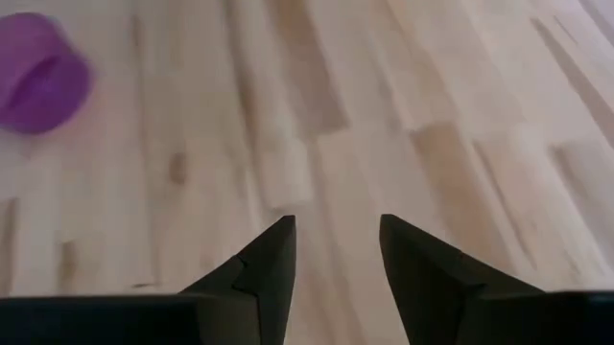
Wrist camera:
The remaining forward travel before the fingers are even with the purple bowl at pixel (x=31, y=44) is 256 millimetres.
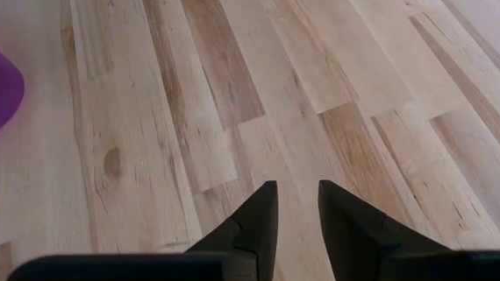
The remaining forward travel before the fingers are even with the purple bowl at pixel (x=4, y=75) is 198 millimetres.
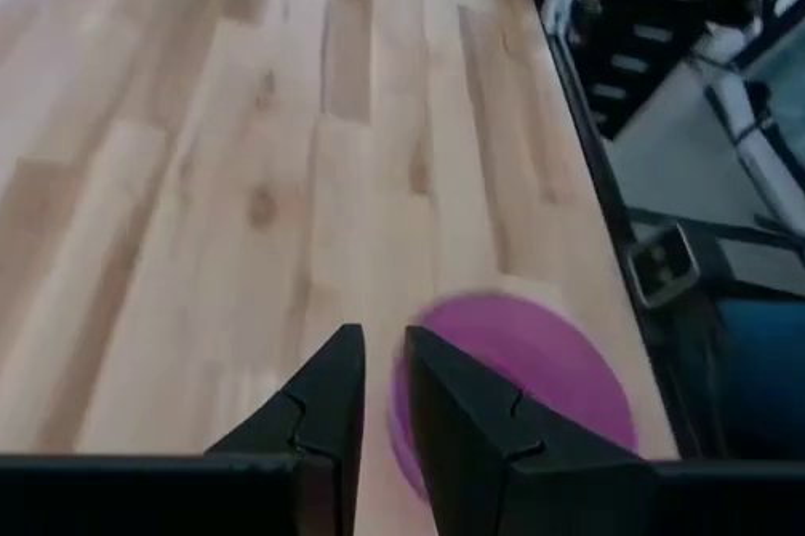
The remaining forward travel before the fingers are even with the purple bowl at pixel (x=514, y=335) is 161 millimetres.
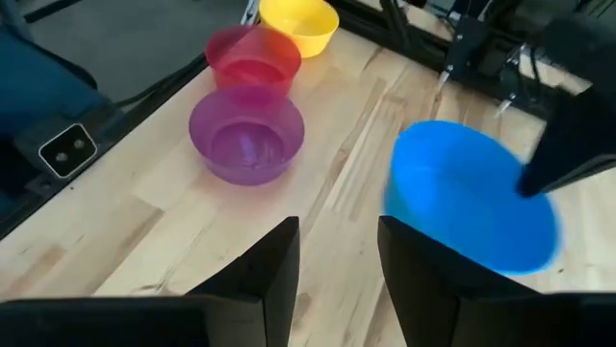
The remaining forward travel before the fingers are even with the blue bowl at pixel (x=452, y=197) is 125 millimetres.
